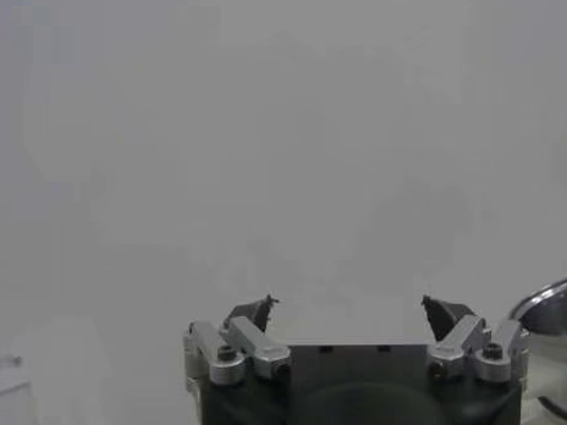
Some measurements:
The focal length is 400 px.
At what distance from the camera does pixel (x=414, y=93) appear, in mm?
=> 650
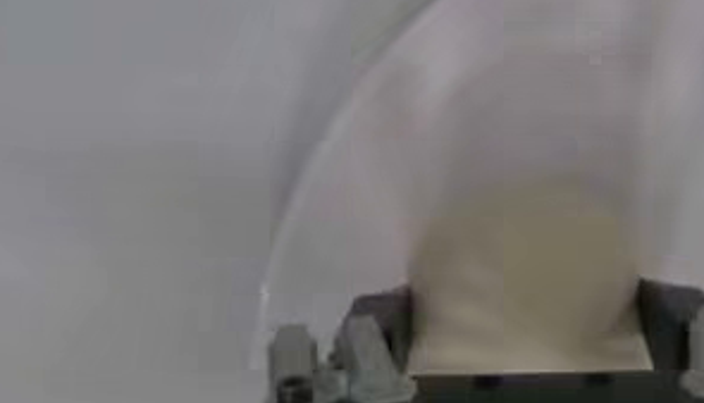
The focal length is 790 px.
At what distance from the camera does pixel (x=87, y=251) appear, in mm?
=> 281
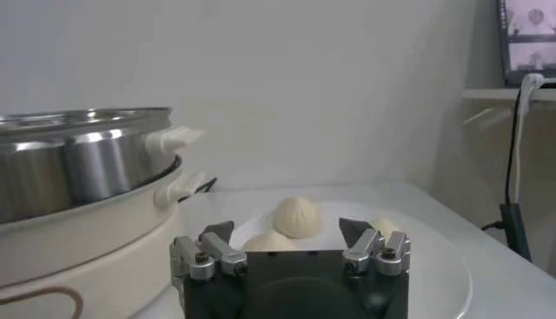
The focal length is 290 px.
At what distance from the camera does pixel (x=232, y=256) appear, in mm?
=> 156
